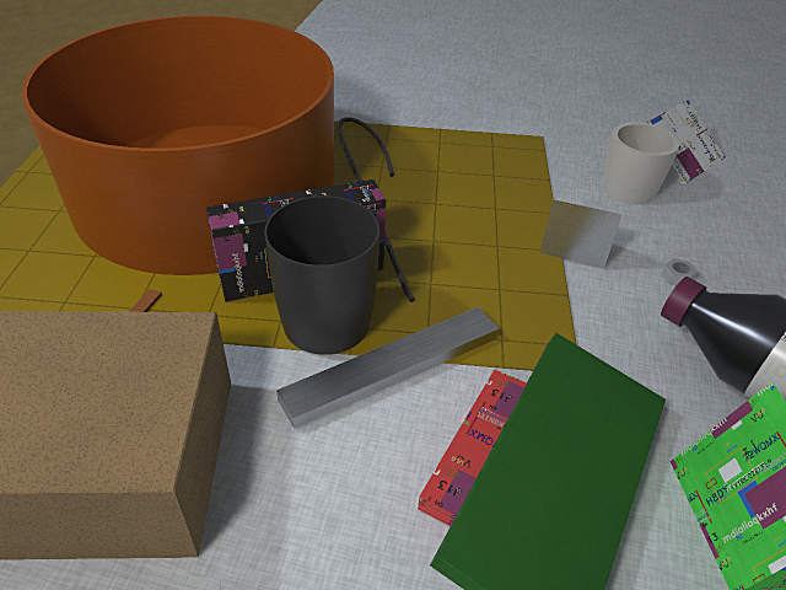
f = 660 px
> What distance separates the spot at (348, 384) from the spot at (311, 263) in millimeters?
94
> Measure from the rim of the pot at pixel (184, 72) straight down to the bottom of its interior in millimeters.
98
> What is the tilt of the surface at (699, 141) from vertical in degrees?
56
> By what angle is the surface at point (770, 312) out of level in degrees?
13
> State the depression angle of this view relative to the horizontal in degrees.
43
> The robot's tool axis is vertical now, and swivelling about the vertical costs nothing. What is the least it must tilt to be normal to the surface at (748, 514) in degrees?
66
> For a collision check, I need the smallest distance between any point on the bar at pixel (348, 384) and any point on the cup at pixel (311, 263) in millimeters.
14
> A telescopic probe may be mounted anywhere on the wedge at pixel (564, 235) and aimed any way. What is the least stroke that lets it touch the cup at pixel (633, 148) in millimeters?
60
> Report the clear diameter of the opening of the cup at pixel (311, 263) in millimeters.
64
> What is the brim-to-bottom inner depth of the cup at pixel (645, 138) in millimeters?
46
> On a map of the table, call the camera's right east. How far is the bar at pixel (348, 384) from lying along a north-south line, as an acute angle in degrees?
57
